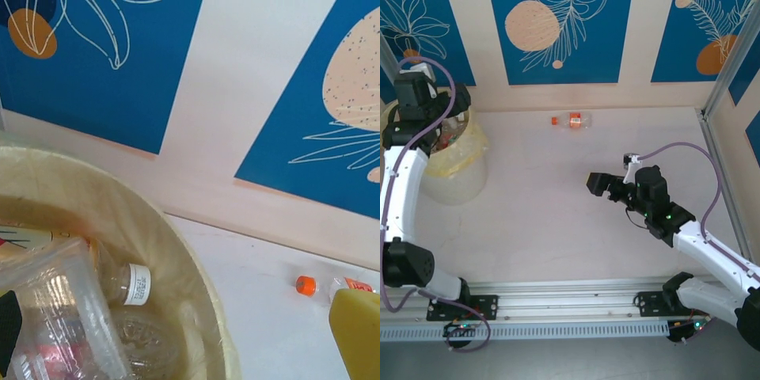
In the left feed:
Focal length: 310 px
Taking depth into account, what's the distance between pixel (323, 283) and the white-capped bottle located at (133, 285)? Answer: Somewhere around 0.463 metres.
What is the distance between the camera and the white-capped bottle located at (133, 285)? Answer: It's 0.222 metres away.
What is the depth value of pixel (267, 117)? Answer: Somewhere near 0.411 metres.
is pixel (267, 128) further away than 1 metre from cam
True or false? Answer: False
